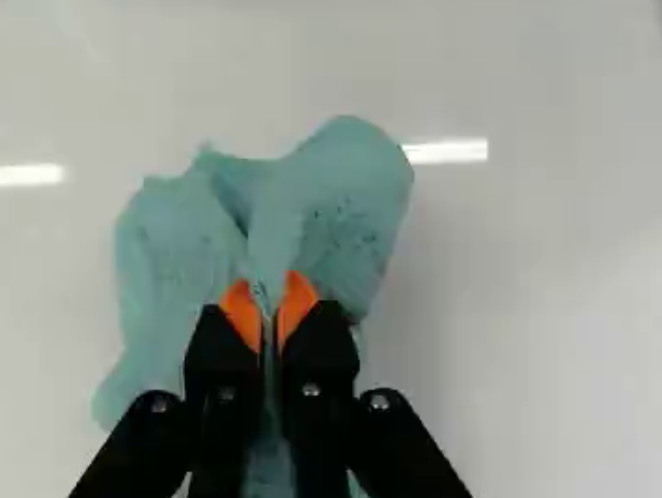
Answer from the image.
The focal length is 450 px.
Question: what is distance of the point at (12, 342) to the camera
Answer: 10.7 inches

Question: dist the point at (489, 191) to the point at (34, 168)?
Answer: 13.0 inches

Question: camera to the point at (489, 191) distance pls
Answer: 13.0 inches

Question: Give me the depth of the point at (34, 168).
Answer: 11.7 inches

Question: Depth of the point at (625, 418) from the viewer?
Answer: 12.2 inches

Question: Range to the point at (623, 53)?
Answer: 14.4 inches

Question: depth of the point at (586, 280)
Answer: 12.8 inches

